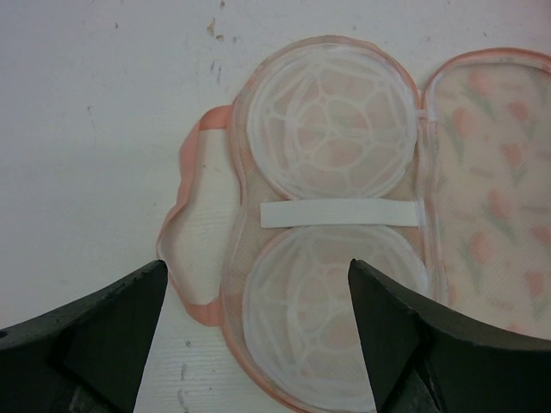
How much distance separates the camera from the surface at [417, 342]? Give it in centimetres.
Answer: Its depth is about 8.2 cm.
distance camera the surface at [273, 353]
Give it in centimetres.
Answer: 27.7 cm, roughly.
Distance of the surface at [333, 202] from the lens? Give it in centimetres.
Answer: 29.6 cm, roughly.
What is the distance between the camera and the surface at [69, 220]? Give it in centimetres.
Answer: Its depth is about 29.0 cm.
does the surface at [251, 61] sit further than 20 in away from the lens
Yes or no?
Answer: No.
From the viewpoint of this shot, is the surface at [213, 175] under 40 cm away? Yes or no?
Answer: Yes.
